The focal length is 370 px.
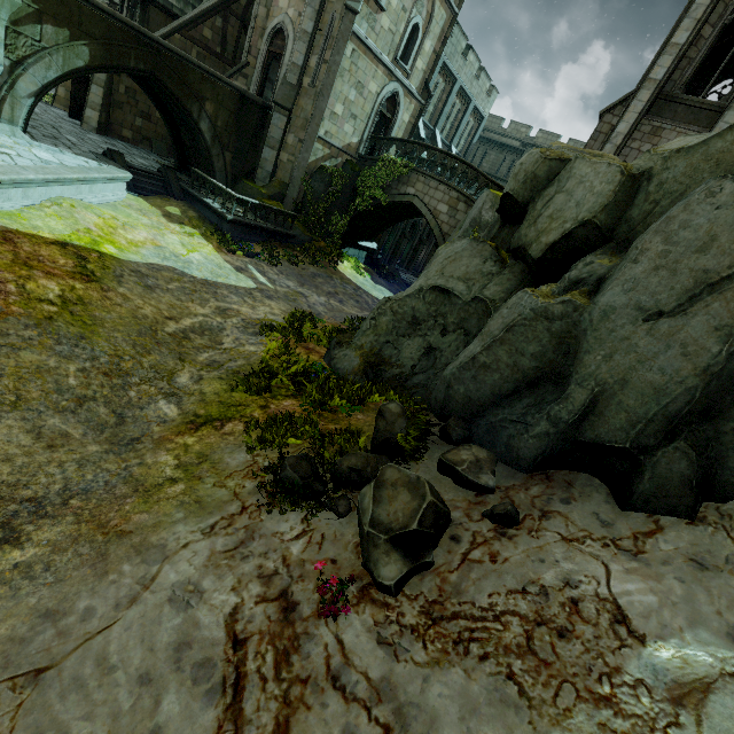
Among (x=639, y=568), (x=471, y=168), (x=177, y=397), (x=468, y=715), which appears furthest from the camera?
(x=471, y=168)

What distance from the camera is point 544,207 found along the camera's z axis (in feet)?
23.5

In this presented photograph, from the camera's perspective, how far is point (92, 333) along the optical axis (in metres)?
7.46

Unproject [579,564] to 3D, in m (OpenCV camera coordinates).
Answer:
(2.24, 2.08, 3.86)

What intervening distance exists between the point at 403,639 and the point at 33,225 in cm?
1252

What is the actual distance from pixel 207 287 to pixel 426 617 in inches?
449

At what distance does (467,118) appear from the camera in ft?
101

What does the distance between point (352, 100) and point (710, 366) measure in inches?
830

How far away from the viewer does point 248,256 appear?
52.2ft

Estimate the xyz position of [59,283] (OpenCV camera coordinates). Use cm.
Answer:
(-663, -179, 791)

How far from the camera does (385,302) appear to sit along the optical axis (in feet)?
31.0

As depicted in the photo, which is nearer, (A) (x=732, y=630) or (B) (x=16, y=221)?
(A) (x=732, y=630)

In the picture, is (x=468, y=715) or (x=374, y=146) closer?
(x=468, y=715)

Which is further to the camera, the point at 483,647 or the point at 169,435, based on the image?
the point at 169,435

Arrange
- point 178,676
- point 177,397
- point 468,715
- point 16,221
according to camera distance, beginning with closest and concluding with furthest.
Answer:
point 468,715, point 178,676, point 177,397, point 16,221

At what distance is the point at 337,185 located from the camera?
20250 mm

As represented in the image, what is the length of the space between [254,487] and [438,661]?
3.07m

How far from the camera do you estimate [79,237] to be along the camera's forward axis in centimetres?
1014

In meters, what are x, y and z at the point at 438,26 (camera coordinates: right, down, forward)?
(4.04, -19.15, 20.67)

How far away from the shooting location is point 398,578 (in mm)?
3727

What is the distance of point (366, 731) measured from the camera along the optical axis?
2.88 m

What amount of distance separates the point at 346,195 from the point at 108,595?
21330mm

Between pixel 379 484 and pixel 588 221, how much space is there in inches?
212
